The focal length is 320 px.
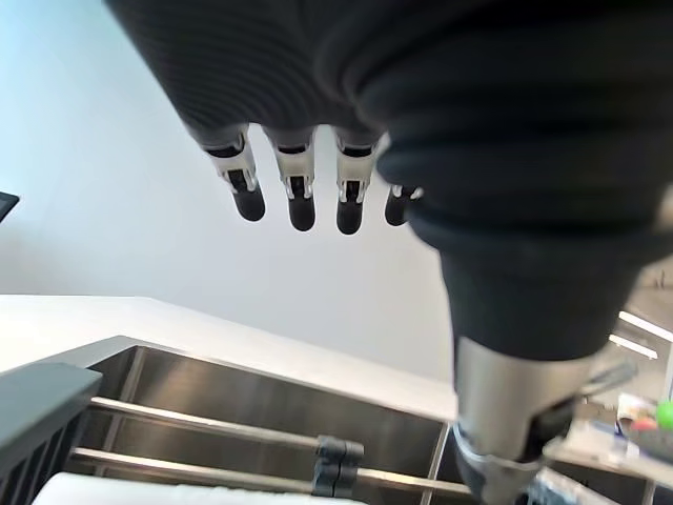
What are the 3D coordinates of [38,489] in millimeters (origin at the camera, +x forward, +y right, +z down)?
(74, -74, 55)

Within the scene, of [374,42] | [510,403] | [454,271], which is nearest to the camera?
[374,42]

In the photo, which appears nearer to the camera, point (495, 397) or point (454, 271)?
point (454, 271)

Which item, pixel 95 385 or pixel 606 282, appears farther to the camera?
pixel 95 385

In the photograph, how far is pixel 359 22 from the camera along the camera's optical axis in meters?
0.047

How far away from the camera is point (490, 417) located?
91 millimetres

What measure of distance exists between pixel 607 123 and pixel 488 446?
0.093 m

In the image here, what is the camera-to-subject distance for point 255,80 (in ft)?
0.210

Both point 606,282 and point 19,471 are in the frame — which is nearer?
point 606,282

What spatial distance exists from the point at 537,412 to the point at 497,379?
0.019m

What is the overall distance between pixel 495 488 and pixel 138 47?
163 mm

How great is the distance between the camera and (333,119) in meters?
0.079

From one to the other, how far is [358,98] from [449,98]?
0.74 inches

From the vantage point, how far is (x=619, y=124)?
0.044 m

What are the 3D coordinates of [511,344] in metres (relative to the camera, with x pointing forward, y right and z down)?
(0.066, 0.035, 0.017)

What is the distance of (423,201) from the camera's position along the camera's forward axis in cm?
6.2

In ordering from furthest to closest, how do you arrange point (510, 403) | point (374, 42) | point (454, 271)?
1. point (510, 403)
2. point (454, 271)
3. point (374, 42)

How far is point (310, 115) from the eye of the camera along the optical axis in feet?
0.238

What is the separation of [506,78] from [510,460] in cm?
10.9

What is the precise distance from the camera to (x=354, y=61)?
4.9 centimetres

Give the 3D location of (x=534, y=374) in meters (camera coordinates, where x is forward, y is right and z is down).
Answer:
(0.072, 0.043, 0.026)

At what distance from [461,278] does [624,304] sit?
1.06 inches

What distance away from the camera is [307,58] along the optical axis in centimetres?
5.5
